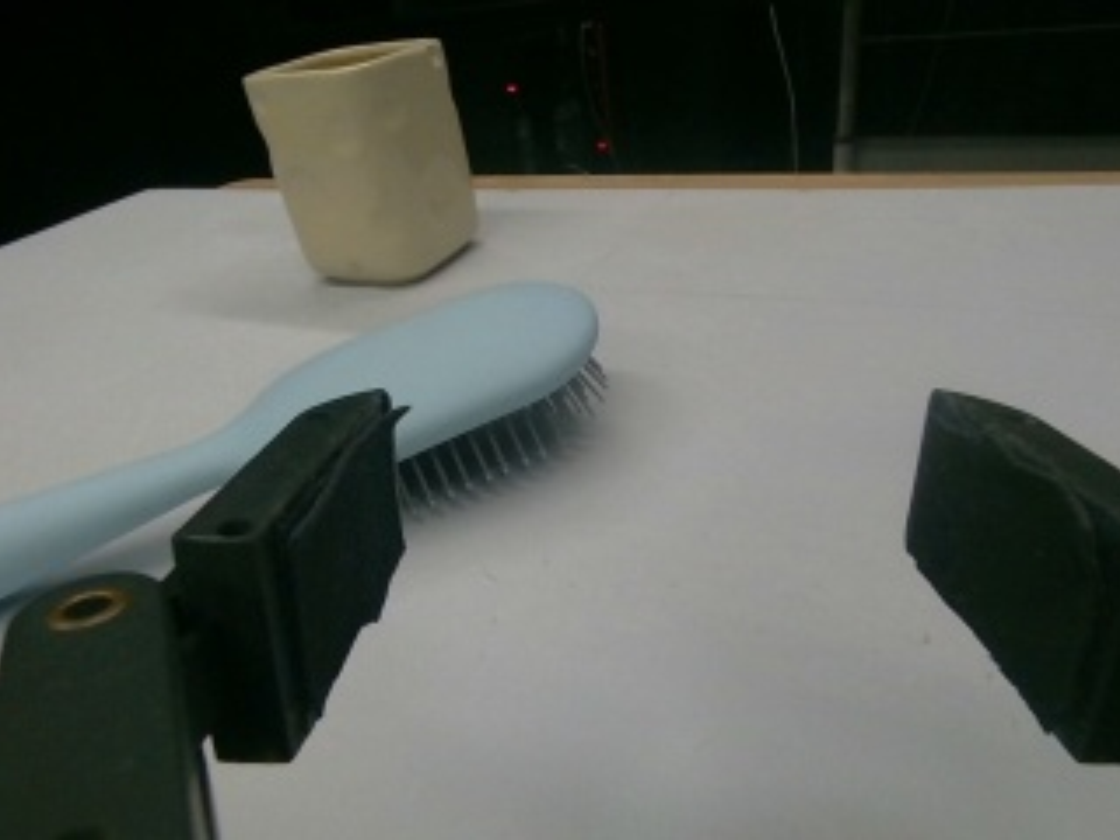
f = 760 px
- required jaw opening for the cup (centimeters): 9.5
